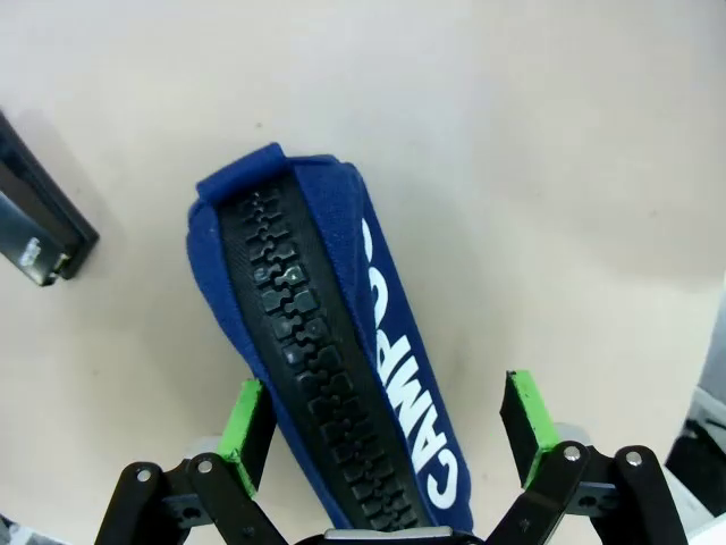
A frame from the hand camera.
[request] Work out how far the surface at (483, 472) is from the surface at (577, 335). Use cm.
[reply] Approx. 10.4 cm
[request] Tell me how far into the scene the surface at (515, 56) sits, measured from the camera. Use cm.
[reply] Approx. 18.1 cm
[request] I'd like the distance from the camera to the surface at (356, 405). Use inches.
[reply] Approx. 5.0 in
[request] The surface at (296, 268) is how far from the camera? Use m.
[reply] Approx. 0.120 m
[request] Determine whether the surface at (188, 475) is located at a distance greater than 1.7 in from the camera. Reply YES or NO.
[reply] YES
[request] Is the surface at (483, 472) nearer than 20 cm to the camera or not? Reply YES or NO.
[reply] NO
